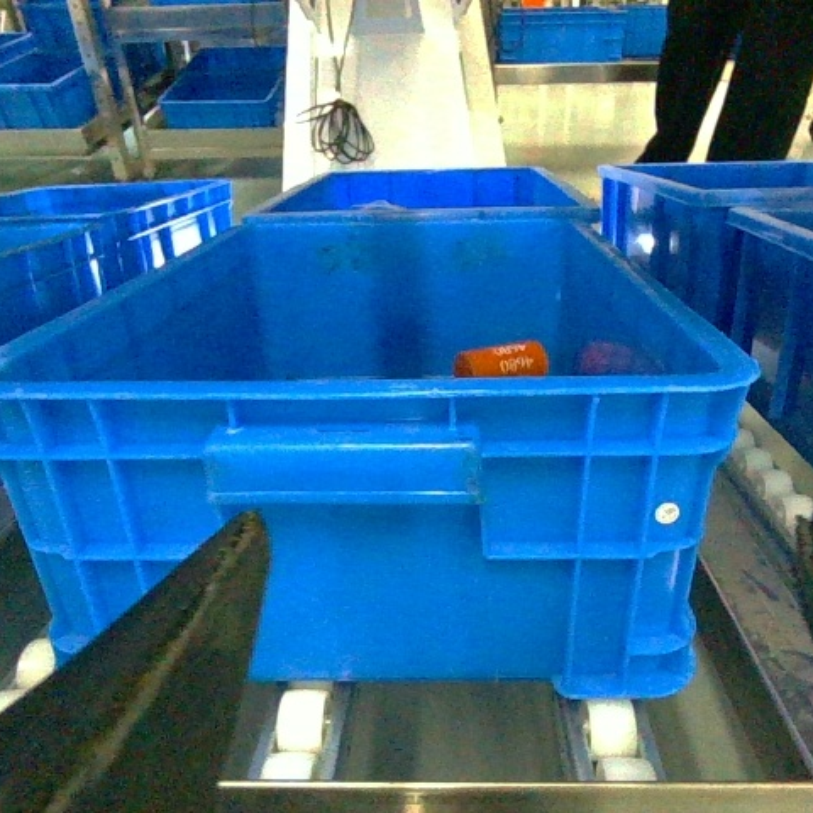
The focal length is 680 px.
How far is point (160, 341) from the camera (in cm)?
44.4
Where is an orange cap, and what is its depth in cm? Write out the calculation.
Location: (520, 356)
Edges: (455, 362), (547, 357)
Size in pixels = sqrt((547 - 455)^2 + (362 - 357)^2) = 92 px
Real size: about 8.3 cm
Depth = focal length * real size / size in pixels = 680 * 8.3 / 92 = 61.3 cm
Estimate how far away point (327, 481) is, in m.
0.253
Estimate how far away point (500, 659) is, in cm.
31.2
